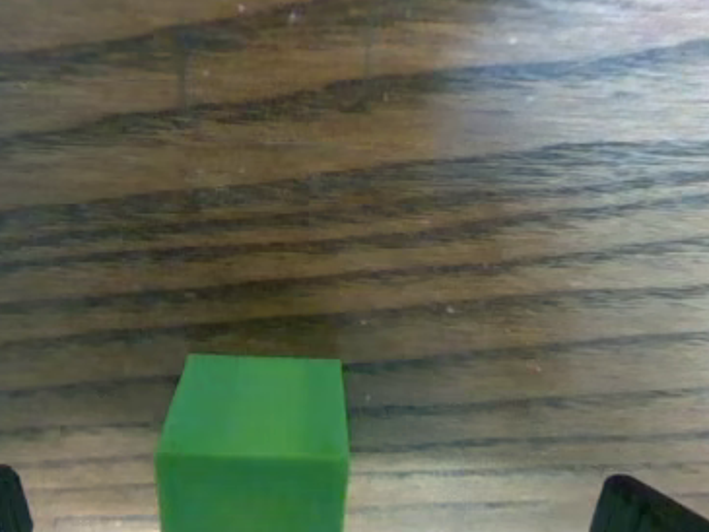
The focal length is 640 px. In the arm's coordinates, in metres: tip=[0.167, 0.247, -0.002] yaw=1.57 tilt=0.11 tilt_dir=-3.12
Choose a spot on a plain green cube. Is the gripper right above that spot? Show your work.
Plain green cube: at (255, 432)
Where the gripper would land: (308, 506)
Gap right in the picture ~ -0.007 m
Gap up in the picture ~ 0.017 m
Picture right, in the arm's axes = (cos(yaw), sin(yaw)) = (cos(1.57), sin(1.57)) = (0.001, 1.000)
Picture up, in the arm's axes = (-sin(yaw), cos(yaw)) = (-1.000, 0.001)
Move = gap right * picture right + gap up * picture up = -0.007 * (0.001, 1.000) + 0.017 * (-1.000, 0.001) = (-0.017, -0.007) m
Target = tip + move = (0.167, 0.247) + (-0.017, -0.007) = (0.150, 0.240) m
Distance to move = sqrt((-0.017)**2 + (-0.007)**2) = 0.018 m
Lined up (within 0.02 m)? 0.018 < 0.02, so yes
